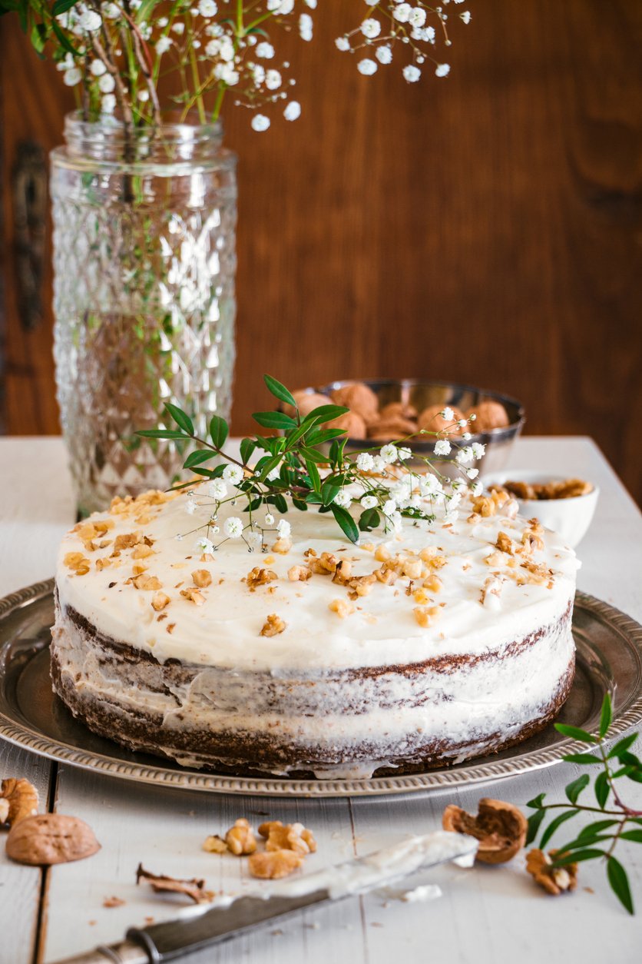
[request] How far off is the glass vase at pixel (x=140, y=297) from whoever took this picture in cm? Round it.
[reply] 107 cm
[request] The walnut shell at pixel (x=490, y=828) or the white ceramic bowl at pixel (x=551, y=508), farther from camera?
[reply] the white ceramic bowl
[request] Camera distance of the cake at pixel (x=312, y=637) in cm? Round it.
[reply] 76 cm
